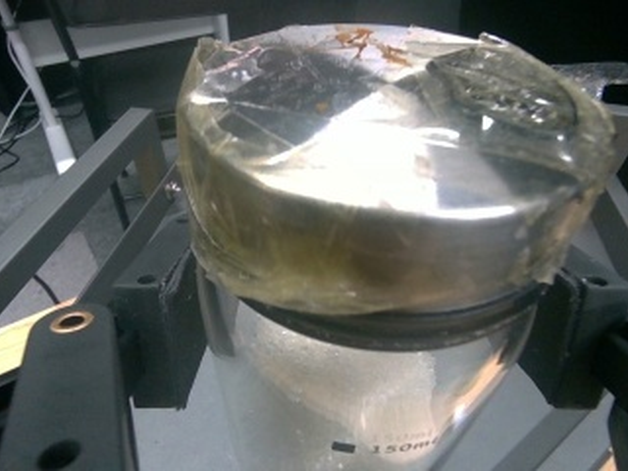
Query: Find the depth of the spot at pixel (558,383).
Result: The spot at pixel (558,383) sits about 8.2 cm away.
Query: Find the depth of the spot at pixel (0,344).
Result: The spot at pixel (0,344) sits about 35.0 cm away.
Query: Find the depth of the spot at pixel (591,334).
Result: The spot at pixel (591,334) sits about 7.8 cm away.
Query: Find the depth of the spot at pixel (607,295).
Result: The spot at pixel (607,295) sits about 7.5 cm away.
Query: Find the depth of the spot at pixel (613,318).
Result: The spot at pixel (613,318) sits about 7.7 cm away.
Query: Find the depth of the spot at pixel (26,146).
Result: The spot at pixel (26,146) sits about 179.1 cm away.
